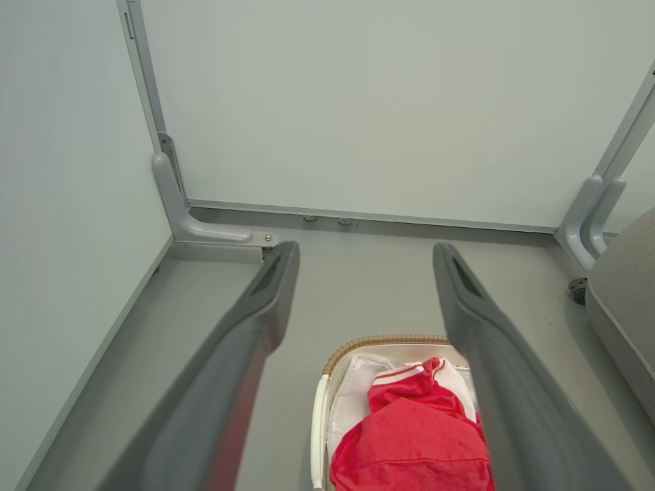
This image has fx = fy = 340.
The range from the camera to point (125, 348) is 61.0 centimeters.
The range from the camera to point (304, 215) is 83.6 centimeters.
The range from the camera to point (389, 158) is 72.3 centimeters.
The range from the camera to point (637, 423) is 51.5 centimeters.
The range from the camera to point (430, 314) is 68.5 centimeters.
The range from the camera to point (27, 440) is 38.4 centimeters.
